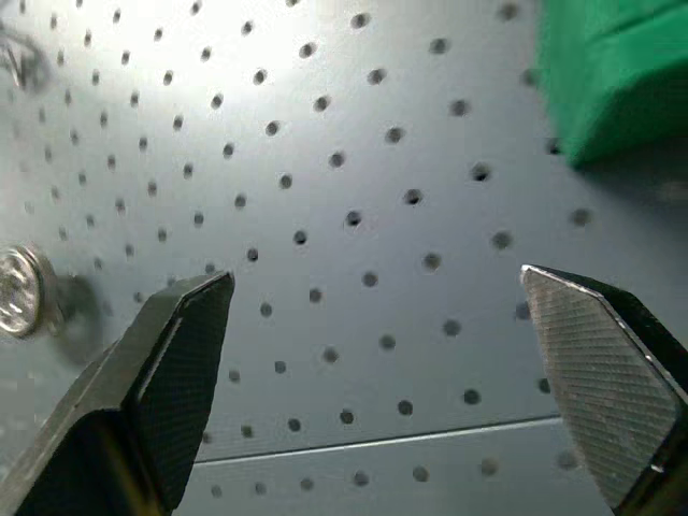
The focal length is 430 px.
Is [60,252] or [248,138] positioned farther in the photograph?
[60,252]

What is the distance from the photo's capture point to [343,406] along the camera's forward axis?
0.17 m

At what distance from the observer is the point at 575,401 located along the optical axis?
8.2 centimetres

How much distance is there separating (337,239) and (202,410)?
9.8 centimetres

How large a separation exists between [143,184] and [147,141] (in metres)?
0.02

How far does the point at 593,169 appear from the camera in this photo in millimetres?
130

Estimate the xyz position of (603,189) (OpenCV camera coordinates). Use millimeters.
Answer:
(82, -21, 129)

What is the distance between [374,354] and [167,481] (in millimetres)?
102

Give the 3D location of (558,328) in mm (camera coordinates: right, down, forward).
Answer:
(46, 15, 88)

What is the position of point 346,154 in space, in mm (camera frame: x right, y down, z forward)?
(3, -40, 165)

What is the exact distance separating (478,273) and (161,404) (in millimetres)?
110

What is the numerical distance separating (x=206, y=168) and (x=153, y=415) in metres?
0.15

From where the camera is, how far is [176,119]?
204mm

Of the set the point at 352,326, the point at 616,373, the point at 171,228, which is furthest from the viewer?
the point at 171,228

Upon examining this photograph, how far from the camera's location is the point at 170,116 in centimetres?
20.5

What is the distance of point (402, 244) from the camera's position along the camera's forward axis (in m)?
0.15

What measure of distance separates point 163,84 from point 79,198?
3.21 inches

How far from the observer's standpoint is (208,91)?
0.20 meters

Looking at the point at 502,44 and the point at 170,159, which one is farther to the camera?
the point at 170,159

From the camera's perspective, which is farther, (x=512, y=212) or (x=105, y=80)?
(x=105, y=80)

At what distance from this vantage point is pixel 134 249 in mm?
213

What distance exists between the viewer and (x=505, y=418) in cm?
14.0

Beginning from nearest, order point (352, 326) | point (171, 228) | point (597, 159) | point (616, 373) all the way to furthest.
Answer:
1. point (616, 373)
2. point (597, 159)
3. point (352, 326)
4. point (171, 228)
